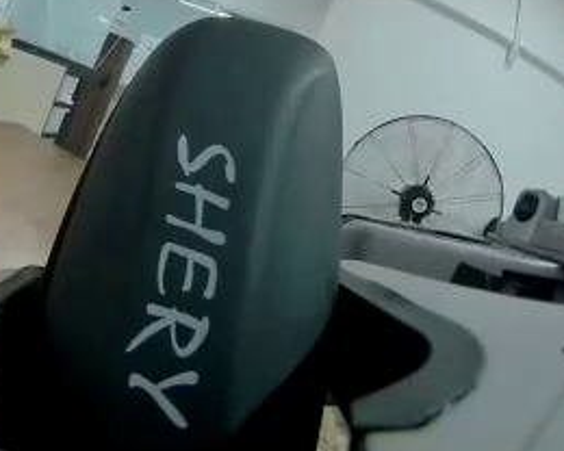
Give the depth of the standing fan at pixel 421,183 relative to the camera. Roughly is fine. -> Depth: 152 centimeters.
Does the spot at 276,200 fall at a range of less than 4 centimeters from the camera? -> no
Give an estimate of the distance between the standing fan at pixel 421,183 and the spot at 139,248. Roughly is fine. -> About 159 centimeters.
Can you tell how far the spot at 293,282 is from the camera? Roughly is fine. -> About 9 centimeters.
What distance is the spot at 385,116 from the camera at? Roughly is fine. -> Depth: 180 centimeters.
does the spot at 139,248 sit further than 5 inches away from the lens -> no
